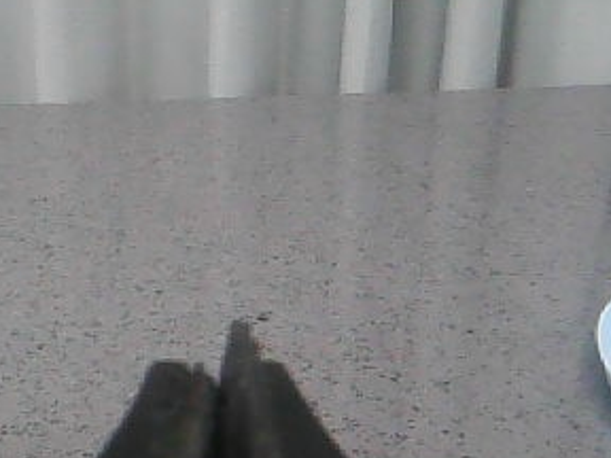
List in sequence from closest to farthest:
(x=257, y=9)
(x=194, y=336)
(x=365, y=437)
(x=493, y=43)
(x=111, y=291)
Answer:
(x=365, y=437) < (x=194, y=336) < (x=111, y=291) < (x=257, y=9) < (x=493, y=43)

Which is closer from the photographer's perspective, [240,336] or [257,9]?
[240,336]

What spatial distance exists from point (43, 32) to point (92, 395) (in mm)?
402

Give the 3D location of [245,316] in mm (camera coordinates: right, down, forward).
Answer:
(-29, 42, 502)

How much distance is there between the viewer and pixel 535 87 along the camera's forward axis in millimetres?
886

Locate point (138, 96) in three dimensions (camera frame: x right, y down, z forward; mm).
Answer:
(-132, -106, 818)

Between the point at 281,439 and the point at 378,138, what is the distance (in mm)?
650

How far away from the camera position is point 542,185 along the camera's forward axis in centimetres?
67.1

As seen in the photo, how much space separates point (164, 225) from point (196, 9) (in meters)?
0.258

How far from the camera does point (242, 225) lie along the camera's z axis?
596mm

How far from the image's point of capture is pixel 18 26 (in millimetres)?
763

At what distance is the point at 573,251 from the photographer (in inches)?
23.07

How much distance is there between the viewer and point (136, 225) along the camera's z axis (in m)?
0.590

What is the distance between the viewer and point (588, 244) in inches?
23.45

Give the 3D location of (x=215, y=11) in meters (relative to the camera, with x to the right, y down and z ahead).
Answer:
(-0.068, -0.165, 0.784)

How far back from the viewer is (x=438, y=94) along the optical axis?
838 millimetres

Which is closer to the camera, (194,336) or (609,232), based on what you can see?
(194,336)

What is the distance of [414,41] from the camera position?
846 mm

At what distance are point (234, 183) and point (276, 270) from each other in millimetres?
120

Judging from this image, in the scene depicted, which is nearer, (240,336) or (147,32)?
(240,336)

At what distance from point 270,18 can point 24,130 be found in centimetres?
21.3

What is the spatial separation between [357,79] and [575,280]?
326mm

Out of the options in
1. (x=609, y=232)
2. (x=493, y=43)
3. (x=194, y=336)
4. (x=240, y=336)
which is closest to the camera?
(x=240, y=336)
